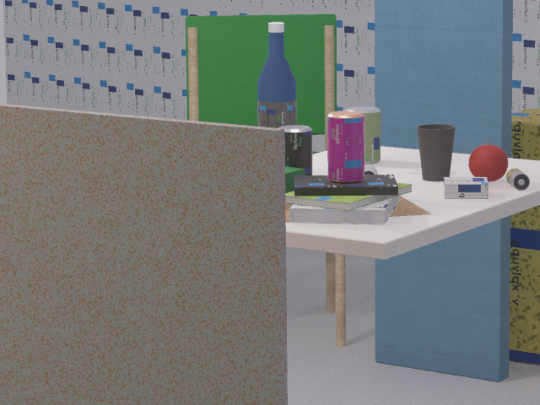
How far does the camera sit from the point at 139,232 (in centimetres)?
315.7

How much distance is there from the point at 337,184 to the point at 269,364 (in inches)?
21.98

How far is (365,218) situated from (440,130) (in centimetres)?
44.8

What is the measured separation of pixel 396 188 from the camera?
11.467 ft

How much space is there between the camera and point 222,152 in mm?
3041

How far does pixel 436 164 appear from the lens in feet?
12.61

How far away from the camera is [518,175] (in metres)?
3.74

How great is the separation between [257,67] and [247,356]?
8.400 ft

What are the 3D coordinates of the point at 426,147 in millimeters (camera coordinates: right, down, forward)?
(301, -106, 3841)

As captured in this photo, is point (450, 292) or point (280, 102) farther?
point (450, 292)

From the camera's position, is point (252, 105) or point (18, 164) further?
point (252, 105)

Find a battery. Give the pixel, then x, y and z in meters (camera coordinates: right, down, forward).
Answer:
(517,179), at (0.465, -0.044, 3.742)

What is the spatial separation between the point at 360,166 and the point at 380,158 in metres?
0.56

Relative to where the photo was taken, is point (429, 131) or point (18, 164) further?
point (429, 131)

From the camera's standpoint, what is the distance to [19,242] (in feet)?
10.84

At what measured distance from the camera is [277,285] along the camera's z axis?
3.02 meters

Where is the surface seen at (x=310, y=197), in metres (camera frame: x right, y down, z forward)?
(0.072, -0.010, 3.489)

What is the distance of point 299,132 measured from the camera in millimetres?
3711

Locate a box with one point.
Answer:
[466, 188]
